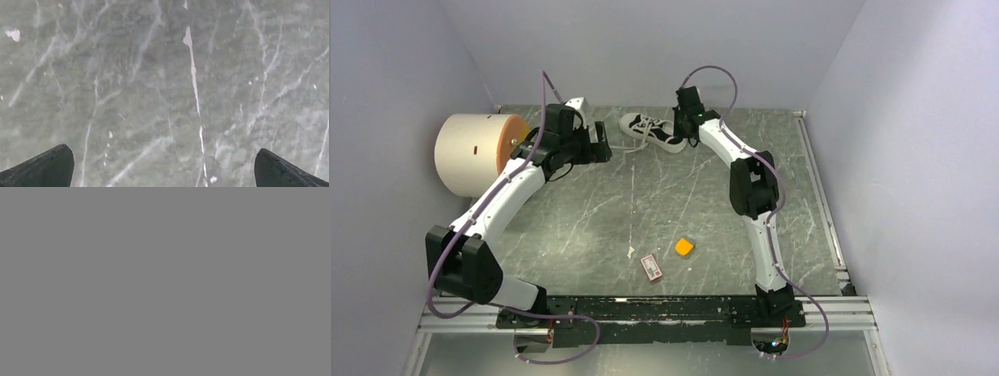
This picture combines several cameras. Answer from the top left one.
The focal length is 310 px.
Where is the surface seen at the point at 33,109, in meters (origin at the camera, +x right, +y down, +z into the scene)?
(-0.130, 0.017, 0.314)

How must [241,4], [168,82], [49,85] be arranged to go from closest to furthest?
[49,85] < [168,82] < [241,4]

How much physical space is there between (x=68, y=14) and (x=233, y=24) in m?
0.183

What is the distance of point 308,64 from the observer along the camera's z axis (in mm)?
394

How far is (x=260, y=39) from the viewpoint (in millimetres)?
378

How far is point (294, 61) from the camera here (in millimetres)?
389

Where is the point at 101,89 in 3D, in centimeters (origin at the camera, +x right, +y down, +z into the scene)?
(-6.5, -0.4, 33.1)

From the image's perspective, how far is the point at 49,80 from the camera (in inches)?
12.56

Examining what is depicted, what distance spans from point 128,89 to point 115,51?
41 mm

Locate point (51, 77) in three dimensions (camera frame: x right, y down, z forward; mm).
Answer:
(-113, -16, 319)

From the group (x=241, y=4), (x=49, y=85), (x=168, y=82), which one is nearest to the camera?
(x=49, y=85)

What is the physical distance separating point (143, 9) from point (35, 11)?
0.357 feet

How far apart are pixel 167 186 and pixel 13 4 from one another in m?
0.244

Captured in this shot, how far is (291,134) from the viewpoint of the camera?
0.383 m

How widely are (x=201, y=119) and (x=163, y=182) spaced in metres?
0.083

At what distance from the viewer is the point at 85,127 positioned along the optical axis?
32.5 centimetres

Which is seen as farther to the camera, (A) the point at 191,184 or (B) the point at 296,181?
(A) the point at 191,184

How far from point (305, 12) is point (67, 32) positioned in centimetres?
29.0

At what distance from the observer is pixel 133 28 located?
0.341m

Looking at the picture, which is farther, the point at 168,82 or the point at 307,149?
the point at 307,149

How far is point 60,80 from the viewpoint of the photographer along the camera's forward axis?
0.321 m

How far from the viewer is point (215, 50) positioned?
1.192 ft
